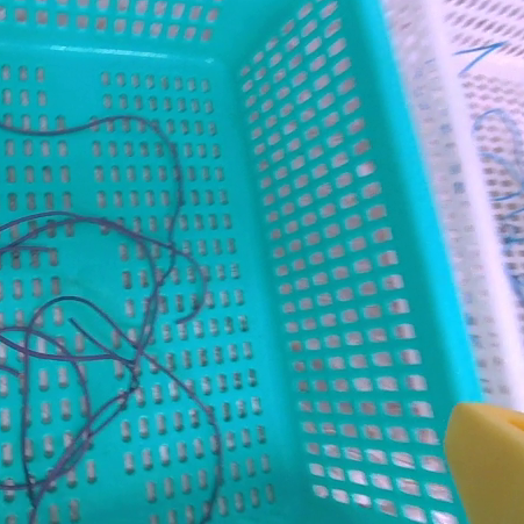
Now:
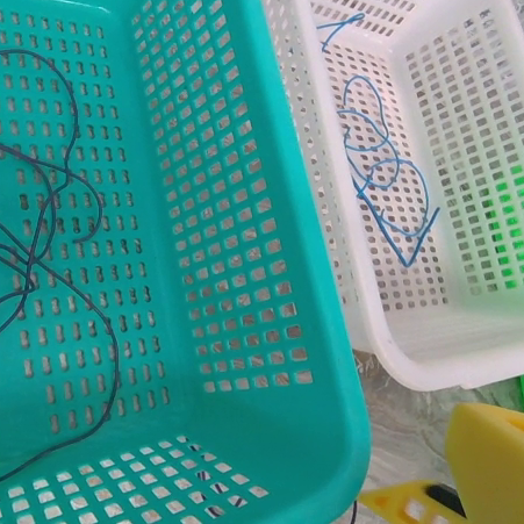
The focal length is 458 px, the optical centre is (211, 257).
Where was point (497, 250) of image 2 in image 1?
out of view
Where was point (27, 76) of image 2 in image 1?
[131, 141]
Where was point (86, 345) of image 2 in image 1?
[188, 437]
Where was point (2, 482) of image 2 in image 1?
out of view
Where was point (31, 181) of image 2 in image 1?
[134, 257]
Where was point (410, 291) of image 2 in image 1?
out of view
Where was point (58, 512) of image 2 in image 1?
out of view
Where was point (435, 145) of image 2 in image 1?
out of view
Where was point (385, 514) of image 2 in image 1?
out of view
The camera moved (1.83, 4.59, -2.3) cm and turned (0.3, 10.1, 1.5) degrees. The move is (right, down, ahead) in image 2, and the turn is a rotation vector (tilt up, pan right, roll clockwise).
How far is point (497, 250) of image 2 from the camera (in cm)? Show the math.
In image 1: out of view, so can't triangulate
Depth ≈ 39.4 cm
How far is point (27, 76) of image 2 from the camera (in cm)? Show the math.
In image 1: (131, 141)
Lens distortion: small
With the camera's turn undone = (131, 141) rotated by (-0.3, -10.1, -1.5) degrees = (41, 141)
Shift in y = 141 - 76 = 65 px
Pixels from centre = 141 - 257 = -116 px
Depth = (focal length × move down - pixels from centre × move ahead) / shift = (458 × 4.59 - (-116) × (-2.3)) / 65 = (2102.22 - 266.8) / 65 = 1835.42 / 65 = 28.2 cm
